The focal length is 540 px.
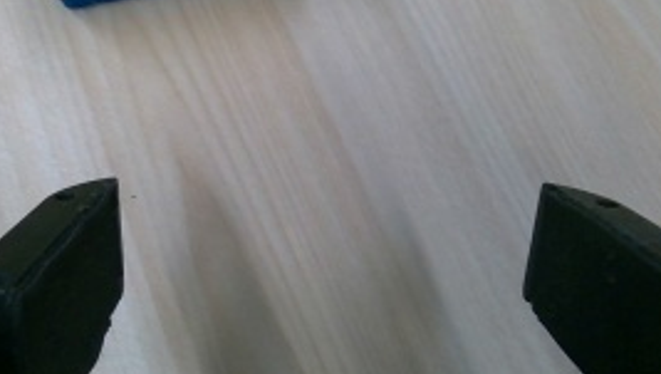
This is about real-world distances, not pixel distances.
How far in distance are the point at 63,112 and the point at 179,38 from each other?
3.6 centimetres

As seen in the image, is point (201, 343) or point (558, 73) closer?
point (201, 343)

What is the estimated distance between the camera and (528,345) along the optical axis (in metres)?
0.136

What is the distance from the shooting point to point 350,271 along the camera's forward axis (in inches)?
5.29

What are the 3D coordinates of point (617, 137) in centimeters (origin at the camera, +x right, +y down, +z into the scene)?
(7.4, -1.3, 14.7)

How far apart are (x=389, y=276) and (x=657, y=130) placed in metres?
0.080

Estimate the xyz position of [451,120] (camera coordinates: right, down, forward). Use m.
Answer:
(0.031, -0.017, 0.143)

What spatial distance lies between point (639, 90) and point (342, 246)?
8.9cm

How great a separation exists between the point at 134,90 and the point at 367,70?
0.061 m

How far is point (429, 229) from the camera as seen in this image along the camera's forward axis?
0.138 m

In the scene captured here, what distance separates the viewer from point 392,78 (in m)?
0.143

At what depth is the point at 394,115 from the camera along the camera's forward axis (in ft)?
0.465

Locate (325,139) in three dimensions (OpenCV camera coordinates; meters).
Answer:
(-0.002, -0.012, 0.139)

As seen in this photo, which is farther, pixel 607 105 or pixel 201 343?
pixel 607 105

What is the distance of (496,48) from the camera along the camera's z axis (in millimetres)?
148

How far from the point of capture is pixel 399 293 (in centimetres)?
13.5

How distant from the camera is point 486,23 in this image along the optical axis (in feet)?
0.487

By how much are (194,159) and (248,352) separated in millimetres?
49

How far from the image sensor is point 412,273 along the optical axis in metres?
0.136
